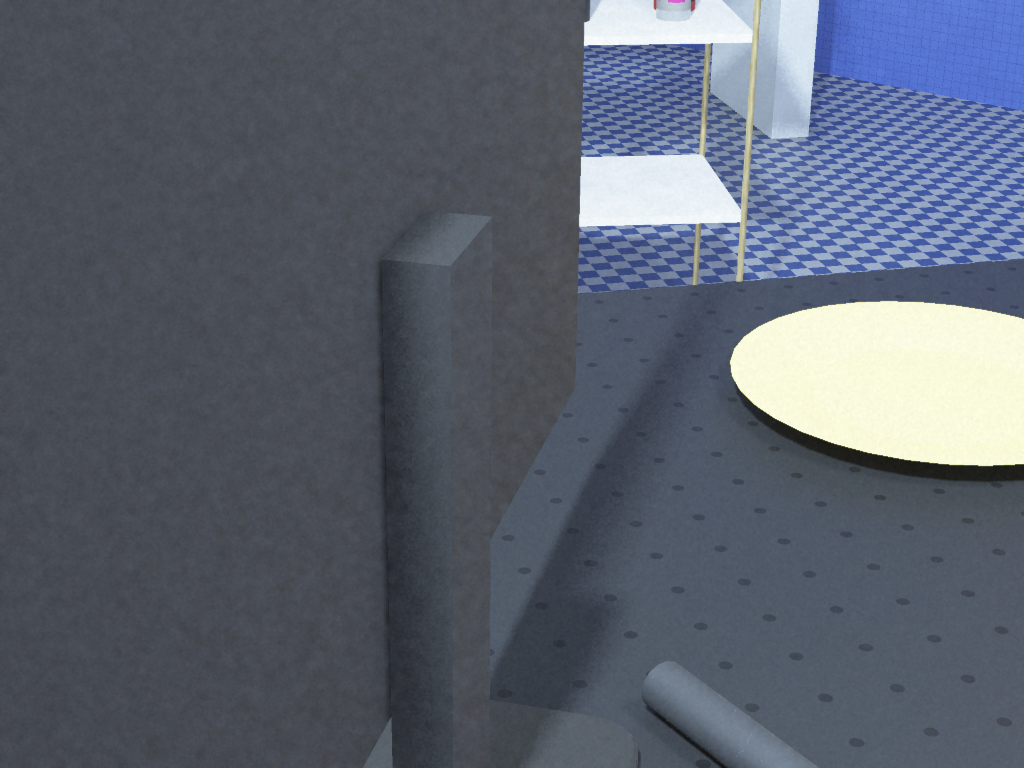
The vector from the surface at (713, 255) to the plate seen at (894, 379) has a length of 222.2 cm.
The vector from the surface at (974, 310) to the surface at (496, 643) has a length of 54.3 cm.
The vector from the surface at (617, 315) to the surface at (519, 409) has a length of 47.2 cm.
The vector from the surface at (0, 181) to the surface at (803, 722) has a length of 58.0 cm.
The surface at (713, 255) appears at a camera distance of 342.5 cm.
